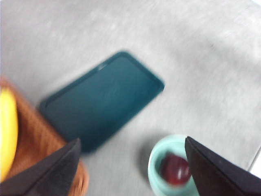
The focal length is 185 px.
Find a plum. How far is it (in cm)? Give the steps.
Position in the image: (176, 169)
Endpoints: (168, 183), (183, 158)
Apparent span = √((183 − 168)² + (183 − 158)²) = 29 px
Actual span ≈ 5.3 cm
Distance from the camera = focal length × actual span ÷ apparent span = 185 × 5.3 ÷ 29 = 33.8 cm
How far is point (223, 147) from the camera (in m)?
0.421
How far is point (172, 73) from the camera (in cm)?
49.7
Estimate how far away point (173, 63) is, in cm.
51.6
